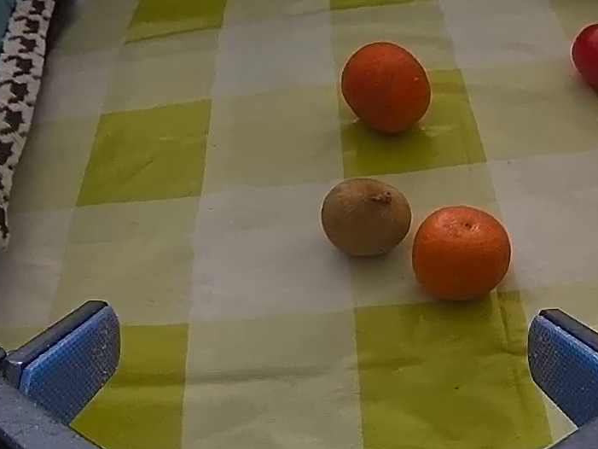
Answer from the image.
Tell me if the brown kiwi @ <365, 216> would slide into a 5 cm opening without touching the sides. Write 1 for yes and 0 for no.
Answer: 1
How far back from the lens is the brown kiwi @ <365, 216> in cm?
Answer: I'd say 20.7 cm.
